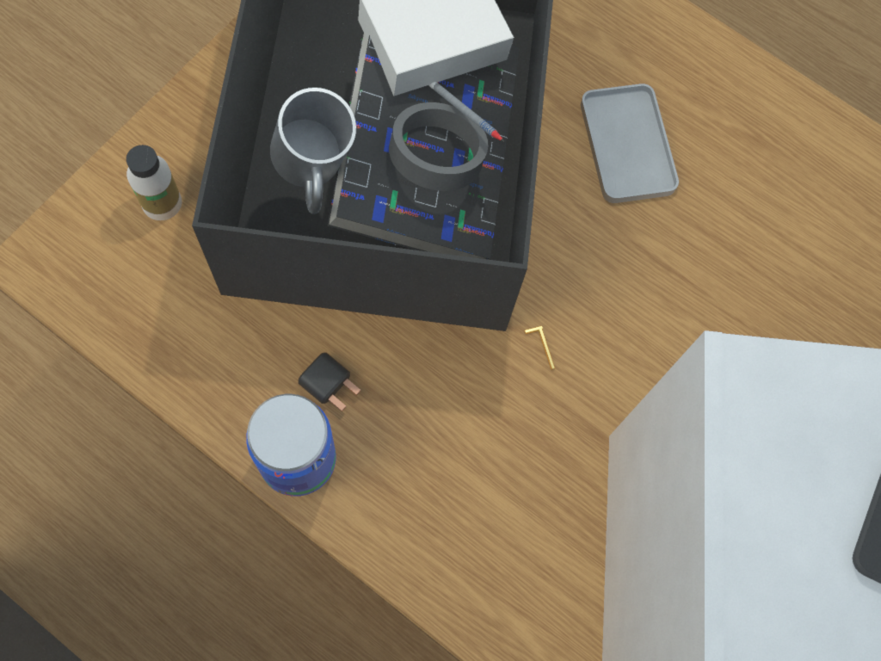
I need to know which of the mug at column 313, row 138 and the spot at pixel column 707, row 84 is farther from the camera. The spot at pixel column 707, row 84.
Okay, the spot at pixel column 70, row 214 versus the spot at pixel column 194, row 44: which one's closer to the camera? The spot at pixel column 70, row 214.
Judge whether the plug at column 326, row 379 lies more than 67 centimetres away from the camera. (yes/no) Yes.
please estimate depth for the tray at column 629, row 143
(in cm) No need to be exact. 115 centimetres.
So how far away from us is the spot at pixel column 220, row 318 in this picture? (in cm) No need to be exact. 106 centimetres.
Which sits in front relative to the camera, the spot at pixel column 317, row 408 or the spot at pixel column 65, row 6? The spot at pixel column 317, row 408.
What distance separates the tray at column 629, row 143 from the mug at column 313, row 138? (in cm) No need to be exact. 37 centimetres.
